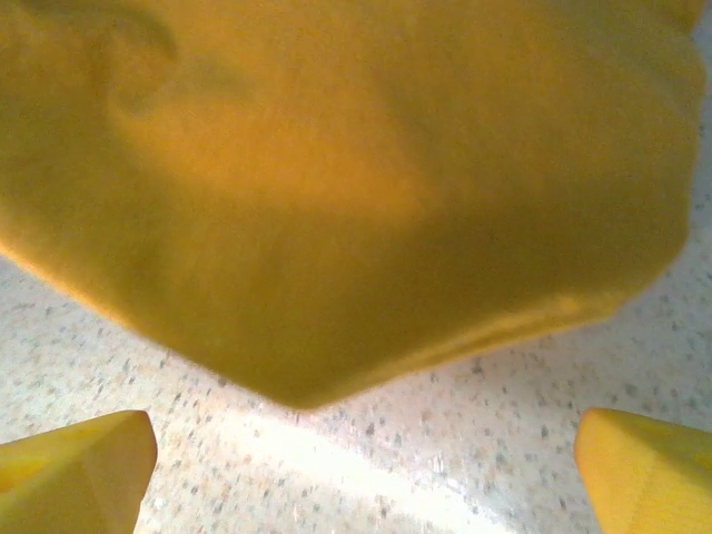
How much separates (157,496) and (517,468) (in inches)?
5.75

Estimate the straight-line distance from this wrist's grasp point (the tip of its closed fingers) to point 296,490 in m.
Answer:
0.08

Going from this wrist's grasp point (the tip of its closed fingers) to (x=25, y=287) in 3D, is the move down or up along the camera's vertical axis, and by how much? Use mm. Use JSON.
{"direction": "up", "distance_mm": 27}

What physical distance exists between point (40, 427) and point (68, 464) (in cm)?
18.1

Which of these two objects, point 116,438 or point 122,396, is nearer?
point 116,438

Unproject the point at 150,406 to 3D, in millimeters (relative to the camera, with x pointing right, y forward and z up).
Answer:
(-88, 183, -57)

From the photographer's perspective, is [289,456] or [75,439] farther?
[289,456]

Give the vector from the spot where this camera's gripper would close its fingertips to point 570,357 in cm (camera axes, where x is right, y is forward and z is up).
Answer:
(6.0, 3.3, 1.0)

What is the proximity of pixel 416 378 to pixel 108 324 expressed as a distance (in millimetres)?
140

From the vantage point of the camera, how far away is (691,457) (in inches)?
2.70

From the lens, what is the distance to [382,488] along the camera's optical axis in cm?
14.4

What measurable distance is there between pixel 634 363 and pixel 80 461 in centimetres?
13.2

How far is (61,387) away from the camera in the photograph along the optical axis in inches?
7.95

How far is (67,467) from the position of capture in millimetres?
67

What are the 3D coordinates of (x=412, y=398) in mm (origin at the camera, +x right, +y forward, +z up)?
(18, 141, -41)

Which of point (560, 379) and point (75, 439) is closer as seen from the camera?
point (75, 439)

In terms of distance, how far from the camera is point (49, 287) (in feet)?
0.68

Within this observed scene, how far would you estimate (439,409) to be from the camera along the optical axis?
138mm

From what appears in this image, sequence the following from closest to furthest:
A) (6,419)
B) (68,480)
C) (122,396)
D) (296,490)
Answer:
1. (68,480)
2. (296,490)
3. (122,396)
4. (6,419)

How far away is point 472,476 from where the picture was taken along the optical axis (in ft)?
0.44

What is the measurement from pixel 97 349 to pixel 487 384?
16.9 cm

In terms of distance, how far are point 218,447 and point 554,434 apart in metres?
0.12

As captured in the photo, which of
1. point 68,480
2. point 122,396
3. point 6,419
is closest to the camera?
point 68,480

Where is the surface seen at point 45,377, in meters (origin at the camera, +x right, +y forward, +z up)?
(-0.150, 0.206, -0.051)

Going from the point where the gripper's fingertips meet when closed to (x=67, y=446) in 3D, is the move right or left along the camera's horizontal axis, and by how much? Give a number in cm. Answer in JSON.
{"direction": "left", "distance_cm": 5.1}

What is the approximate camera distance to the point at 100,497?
0.08 metres

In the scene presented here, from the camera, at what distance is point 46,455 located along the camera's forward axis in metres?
0.07
